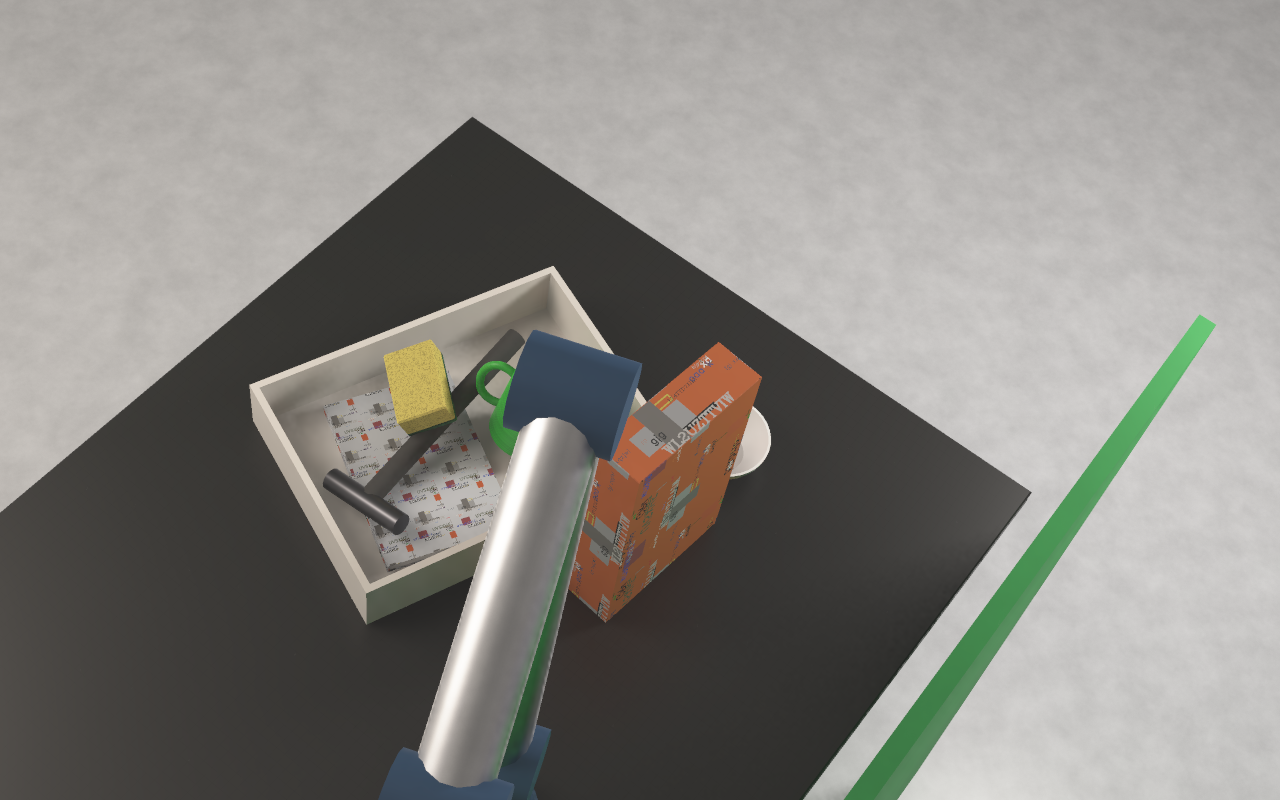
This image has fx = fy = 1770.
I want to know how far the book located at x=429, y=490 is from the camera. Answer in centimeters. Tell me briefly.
I'd say 205 cm.
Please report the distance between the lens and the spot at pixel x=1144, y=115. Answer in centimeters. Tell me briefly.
Roughly 372 cm from the viewpoint.
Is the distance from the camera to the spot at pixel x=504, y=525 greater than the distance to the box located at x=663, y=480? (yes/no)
No
